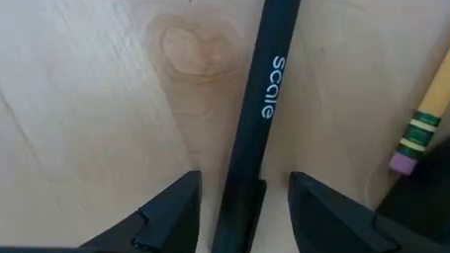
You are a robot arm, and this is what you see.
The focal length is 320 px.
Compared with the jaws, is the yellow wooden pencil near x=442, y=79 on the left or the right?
right
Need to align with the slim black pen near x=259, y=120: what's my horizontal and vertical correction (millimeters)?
5 mm to the right; 27 mm up
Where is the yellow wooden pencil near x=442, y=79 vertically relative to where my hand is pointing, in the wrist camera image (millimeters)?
38 mm up
